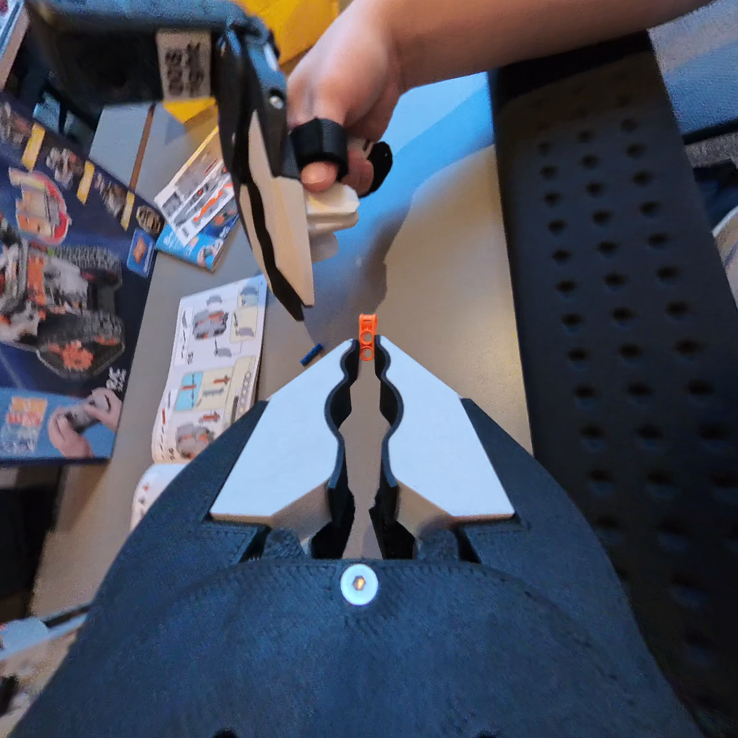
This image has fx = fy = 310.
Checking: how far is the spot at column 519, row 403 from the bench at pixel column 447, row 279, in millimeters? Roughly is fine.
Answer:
~106 millimeters
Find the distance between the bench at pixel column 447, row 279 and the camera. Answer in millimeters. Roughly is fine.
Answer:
~239 millimeters
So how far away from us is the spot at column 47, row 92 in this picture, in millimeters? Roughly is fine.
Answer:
~1583 millimeters
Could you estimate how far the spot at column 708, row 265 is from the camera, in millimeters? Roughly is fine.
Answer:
~162 millimeters
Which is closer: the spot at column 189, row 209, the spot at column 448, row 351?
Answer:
The spot at column 448, row 351
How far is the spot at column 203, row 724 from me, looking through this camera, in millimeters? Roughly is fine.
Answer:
~38 millimeters
